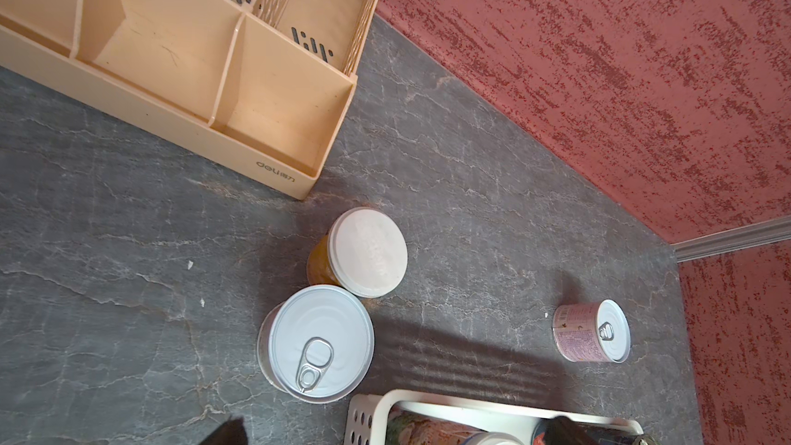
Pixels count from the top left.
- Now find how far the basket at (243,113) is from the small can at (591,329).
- ~45.3 centimeters
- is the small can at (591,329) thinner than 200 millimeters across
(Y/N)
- Y
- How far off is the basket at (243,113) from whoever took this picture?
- ~28.2 centimeters
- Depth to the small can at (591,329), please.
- ~39.5 centimeters
